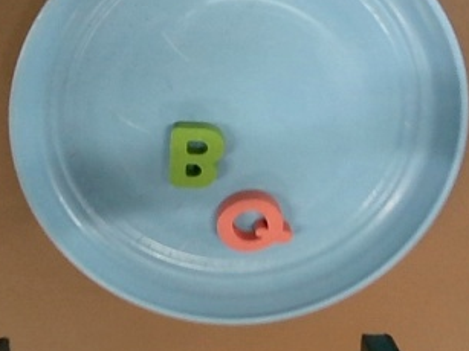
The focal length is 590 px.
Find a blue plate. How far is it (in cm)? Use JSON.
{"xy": [344, 37], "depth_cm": 26.0}
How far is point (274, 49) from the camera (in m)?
0.262
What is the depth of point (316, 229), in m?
0.296
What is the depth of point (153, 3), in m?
0.252
